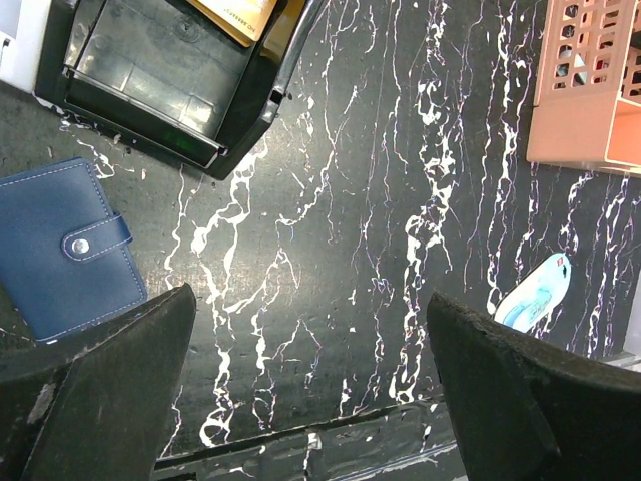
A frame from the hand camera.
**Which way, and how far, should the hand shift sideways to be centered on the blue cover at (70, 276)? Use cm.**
left 16

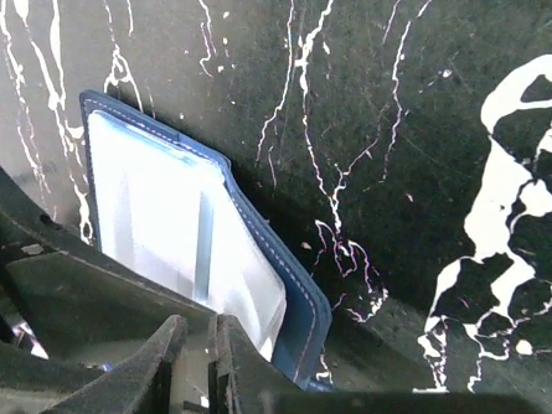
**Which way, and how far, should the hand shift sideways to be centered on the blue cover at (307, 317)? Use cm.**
right 4

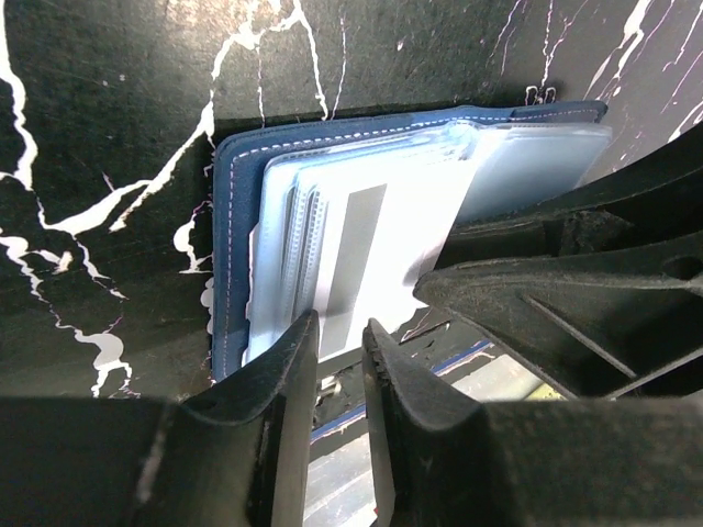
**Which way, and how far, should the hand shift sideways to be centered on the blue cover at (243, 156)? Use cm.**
left 2

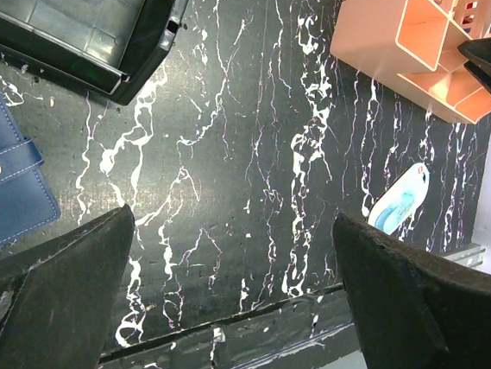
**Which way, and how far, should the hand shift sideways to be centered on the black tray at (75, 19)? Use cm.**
left 12

